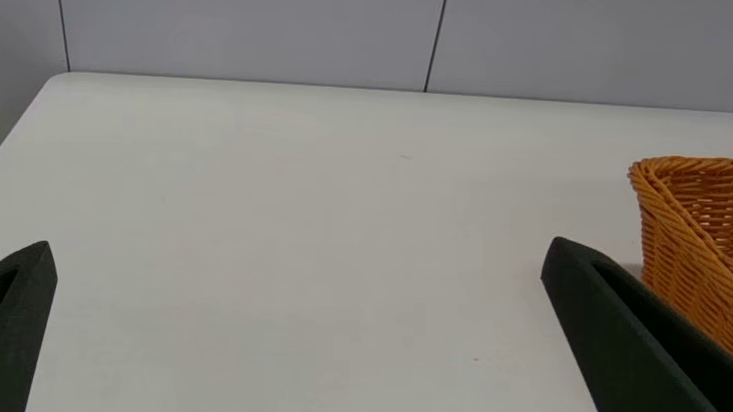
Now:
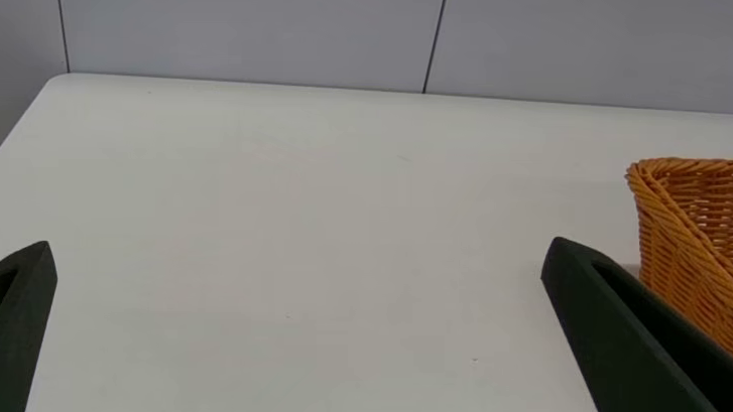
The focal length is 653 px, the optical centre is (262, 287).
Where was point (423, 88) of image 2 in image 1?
[425, 86]
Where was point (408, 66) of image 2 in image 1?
[409, 65]
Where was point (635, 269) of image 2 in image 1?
[637, 268]
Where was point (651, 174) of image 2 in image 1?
[654, 173]
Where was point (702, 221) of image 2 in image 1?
[705, 220]
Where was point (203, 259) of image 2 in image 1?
[203, 258]
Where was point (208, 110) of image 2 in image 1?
[208, 109]
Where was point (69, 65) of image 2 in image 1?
[69, 64]
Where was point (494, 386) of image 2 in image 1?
[496, 386]
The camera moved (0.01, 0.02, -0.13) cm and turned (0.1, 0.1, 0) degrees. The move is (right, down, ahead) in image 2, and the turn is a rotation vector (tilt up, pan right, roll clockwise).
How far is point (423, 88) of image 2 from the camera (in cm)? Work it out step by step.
Same point in image 1: (425, 86)
Lens distortion: small
Corrected for the turn = (425, 86) rotated by (-0.1, -0.1, 0) degrees = (424, 87)
Parallax in x = 424 - 423 = 1 px, too small to triangulate
Depth ~ 70.6 cm
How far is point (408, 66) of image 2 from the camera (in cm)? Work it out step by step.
Same point in image 1: (409, 65)
Lens distortion: small
Corrected for the turn = (409, 65) rotated by (-0.1, -0.1, 0) degrees = (408, 66)
Parallax in x = 408 - 408 = 0 px, too small to triangulate
Depth ~ 68.9 cm
